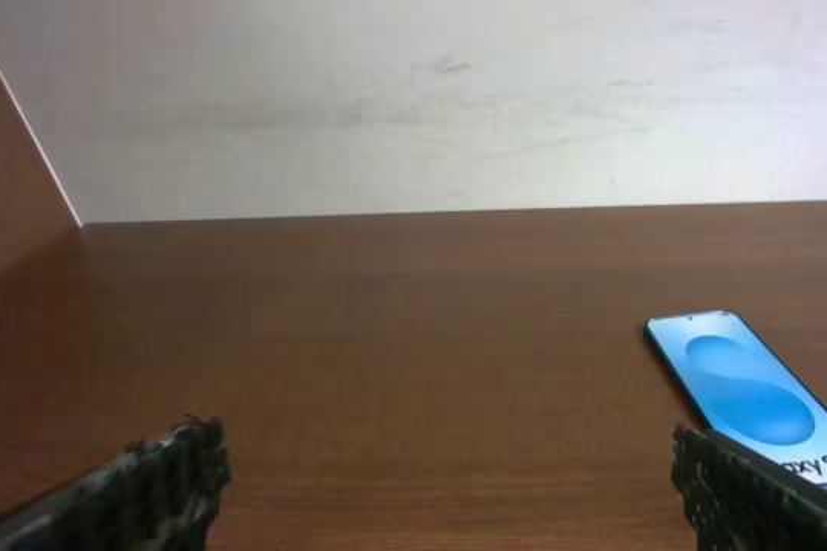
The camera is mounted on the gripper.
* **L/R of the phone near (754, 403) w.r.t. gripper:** Right.
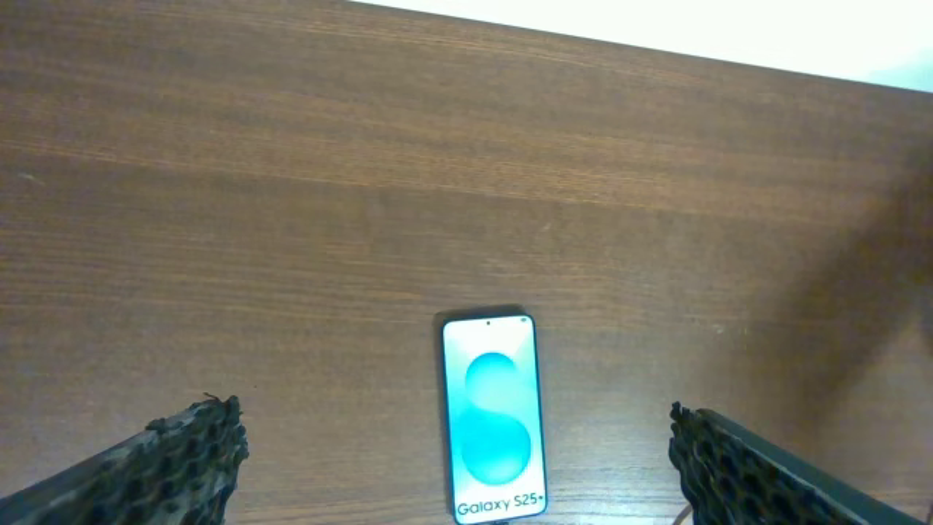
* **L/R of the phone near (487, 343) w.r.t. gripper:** Right.
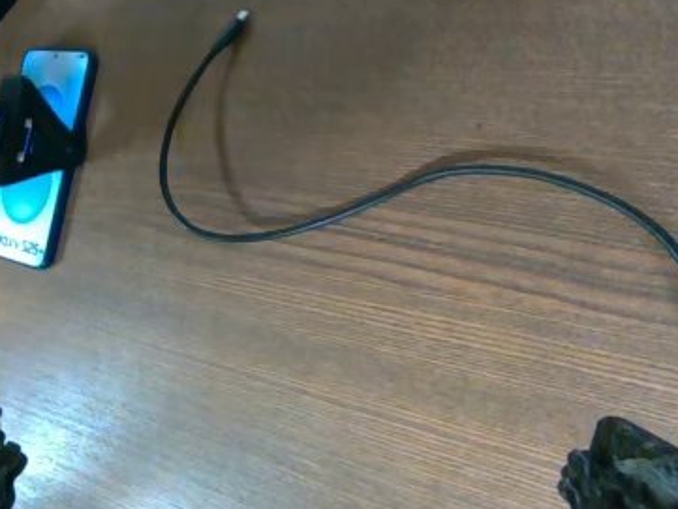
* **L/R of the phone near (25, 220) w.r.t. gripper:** Left.
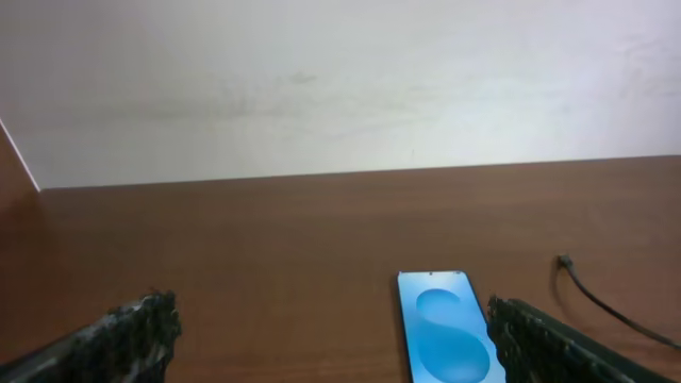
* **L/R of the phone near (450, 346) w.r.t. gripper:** Right.
